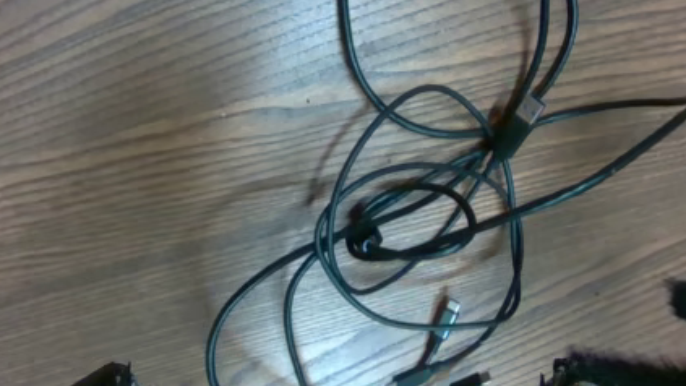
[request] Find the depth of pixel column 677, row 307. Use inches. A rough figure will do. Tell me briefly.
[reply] Measured from the camera, pixel column 677, row 307 is 11in away.
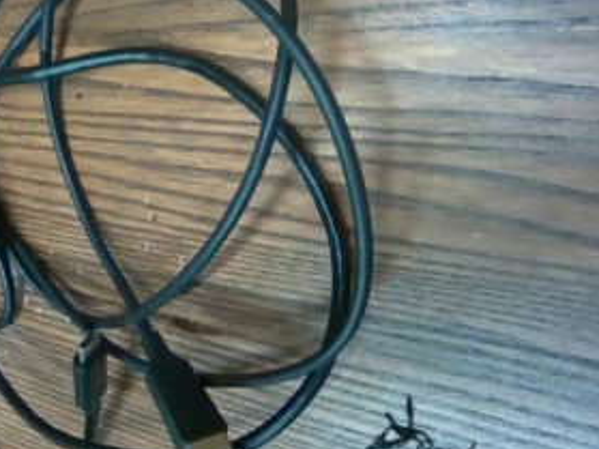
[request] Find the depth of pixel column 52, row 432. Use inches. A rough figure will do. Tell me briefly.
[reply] Measured from the camera, pixel column 52, row 432 is 9in away.
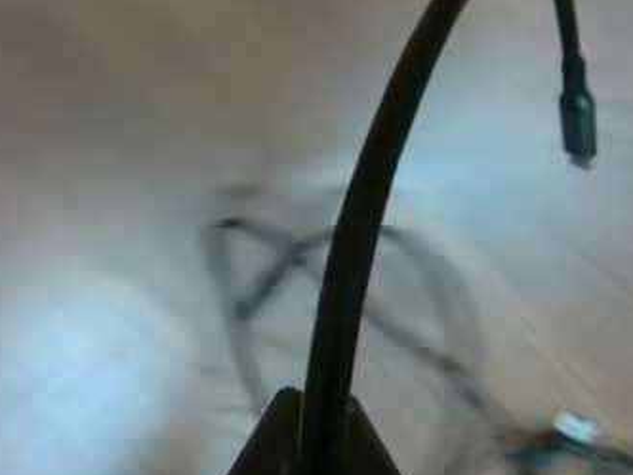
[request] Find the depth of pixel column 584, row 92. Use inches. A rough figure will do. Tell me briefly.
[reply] Measured from the camera, pixel column 584, row 92 is 13in away.
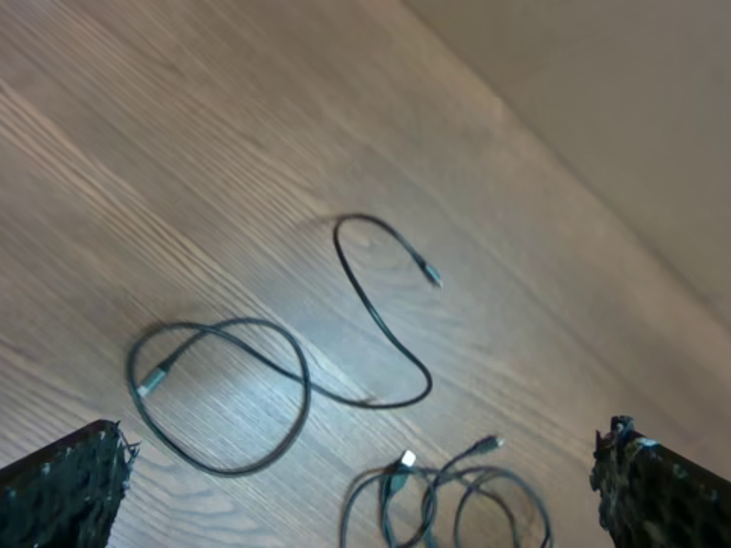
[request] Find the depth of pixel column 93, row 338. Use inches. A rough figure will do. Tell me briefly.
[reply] Measured from the camera, pixel column 93, row 338 is 17in away.
